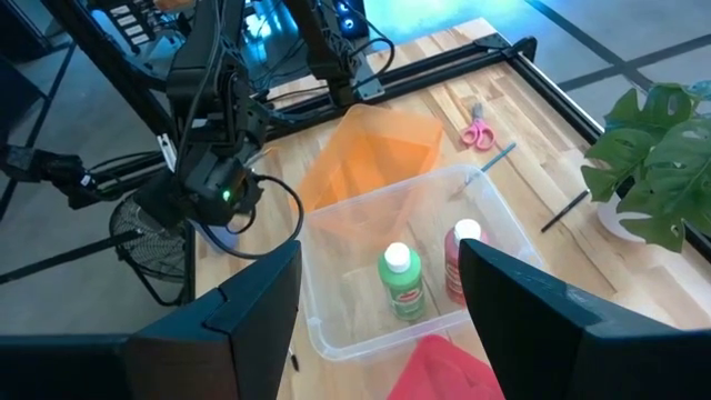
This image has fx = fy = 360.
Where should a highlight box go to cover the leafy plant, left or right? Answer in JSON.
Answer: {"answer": "right"}
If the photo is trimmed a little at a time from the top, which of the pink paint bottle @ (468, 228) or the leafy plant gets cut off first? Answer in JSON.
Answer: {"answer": "the leafy plant"}
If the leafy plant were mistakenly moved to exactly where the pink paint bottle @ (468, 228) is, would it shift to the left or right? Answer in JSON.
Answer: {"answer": "left"}
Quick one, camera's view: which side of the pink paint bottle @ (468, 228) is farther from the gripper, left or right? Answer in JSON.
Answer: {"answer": "right"}
